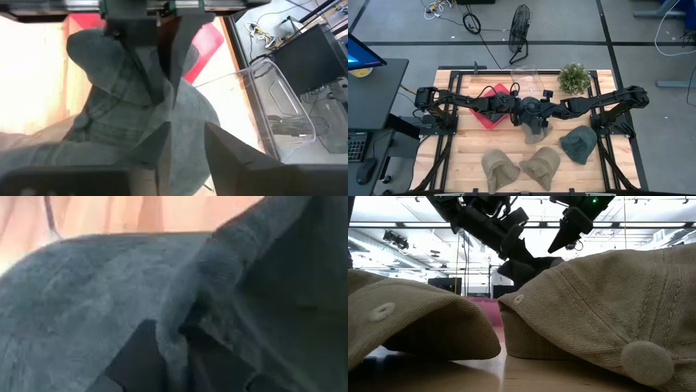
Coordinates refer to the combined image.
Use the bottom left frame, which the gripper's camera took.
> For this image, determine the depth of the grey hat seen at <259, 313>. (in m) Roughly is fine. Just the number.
0.16
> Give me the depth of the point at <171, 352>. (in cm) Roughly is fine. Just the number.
9
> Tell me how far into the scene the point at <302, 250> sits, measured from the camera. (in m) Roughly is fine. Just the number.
0.15
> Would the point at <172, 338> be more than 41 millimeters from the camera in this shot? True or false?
true
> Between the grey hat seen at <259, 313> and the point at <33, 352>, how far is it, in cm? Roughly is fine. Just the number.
8
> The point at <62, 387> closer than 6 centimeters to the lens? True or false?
false
